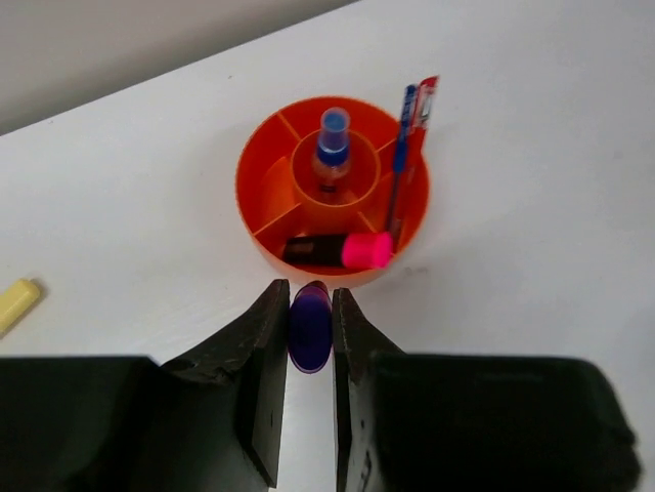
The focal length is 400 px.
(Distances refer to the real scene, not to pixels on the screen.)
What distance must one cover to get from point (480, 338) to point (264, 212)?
0.747 ft

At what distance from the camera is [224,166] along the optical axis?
0.407 meters

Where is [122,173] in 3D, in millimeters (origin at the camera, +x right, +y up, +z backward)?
(-206, 76, -400)

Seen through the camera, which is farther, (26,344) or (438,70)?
(438,70)

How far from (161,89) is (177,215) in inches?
5.71

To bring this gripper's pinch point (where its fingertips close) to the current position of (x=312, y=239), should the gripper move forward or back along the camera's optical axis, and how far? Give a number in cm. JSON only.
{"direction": "forward", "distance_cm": 16.6}

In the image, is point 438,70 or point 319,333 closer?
point 319,333

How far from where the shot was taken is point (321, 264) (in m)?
0.306

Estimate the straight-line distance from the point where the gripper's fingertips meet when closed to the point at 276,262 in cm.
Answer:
15.2

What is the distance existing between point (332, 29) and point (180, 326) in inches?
14.22

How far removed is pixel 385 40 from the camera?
1.494 ft

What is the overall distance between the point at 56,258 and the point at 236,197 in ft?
0.686

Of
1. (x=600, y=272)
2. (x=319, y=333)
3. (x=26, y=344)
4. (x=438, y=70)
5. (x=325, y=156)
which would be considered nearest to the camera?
(x=319, y=333)

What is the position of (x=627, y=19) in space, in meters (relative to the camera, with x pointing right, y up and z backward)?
(0.358, 0.273, -0.475)

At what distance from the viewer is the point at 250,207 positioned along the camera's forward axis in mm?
321

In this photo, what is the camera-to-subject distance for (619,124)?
0.437m

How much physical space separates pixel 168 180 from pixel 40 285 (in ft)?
0.496

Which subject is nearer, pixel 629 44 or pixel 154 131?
pixel 154 131

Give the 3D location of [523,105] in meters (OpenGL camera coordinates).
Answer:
(0.216, 0.159, -0.439)

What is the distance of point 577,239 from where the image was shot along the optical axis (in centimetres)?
40.0

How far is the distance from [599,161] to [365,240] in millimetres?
308

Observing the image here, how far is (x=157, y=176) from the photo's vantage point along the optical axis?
401 millimetres

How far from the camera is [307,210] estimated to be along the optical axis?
0.294 meters

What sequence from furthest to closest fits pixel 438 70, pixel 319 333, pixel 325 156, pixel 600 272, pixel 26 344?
1. pixel 438 70
2. pixel 600 272
3. pixel 26 344
4. pixel 325 156
5. pixel 319 333

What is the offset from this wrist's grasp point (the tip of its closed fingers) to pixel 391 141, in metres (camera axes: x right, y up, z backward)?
(0.056, 0.101, -0.165)

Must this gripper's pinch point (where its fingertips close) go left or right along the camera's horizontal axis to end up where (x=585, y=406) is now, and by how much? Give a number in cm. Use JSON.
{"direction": "right", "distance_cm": 2.8}

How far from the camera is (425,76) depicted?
0.445 m
